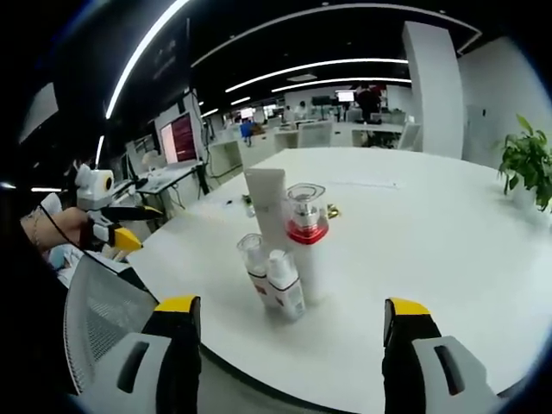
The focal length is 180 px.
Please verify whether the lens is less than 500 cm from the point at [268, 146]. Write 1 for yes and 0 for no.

1

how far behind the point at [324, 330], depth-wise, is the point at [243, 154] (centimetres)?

289

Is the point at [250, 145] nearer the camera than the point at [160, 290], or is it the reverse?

point at [160, 290]

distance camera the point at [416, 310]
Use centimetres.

7

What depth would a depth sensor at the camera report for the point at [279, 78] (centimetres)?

470

